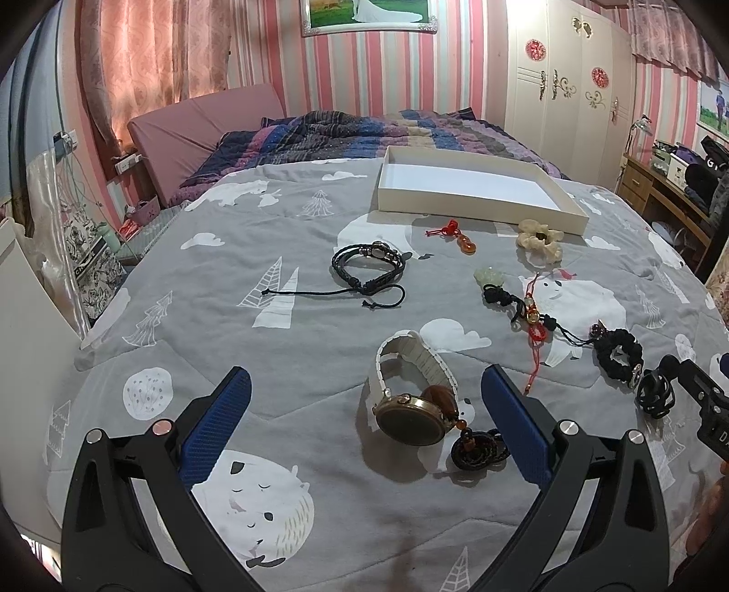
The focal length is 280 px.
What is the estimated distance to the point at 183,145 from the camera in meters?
1.261

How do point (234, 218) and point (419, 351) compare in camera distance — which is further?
point (234, 218)

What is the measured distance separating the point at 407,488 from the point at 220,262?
297mm

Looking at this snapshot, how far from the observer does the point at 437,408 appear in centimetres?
14.2

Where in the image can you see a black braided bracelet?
[369, 264]

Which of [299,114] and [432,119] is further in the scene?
[299,114]

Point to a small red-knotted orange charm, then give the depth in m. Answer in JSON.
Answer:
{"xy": [462, 239], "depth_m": 0.316}

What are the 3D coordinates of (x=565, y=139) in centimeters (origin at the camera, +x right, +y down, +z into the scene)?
(190.0, -143.4, 186.4)

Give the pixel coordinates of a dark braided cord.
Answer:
(479, 449)

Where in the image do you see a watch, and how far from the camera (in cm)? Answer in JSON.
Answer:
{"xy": [413, 401], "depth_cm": 14.3}

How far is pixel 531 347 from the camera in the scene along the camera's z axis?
20.5cm

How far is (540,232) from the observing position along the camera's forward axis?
301 mm

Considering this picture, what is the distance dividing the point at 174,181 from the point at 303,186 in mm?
1320

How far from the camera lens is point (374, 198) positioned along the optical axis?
0.403 metres

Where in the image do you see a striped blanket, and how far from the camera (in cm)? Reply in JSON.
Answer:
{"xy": [365, 132], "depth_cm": 158.9}

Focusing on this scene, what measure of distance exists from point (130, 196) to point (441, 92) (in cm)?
284.0

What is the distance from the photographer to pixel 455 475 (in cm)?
13.9

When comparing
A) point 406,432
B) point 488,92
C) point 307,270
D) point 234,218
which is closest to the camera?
point 406,432

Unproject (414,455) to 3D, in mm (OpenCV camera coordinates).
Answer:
(31, 103, 152)

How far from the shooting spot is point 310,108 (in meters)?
2.529

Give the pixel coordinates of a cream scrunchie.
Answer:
[540, 239]

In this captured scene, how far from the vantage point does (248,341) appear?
221 mm

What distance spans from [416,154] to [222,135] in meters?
1.768
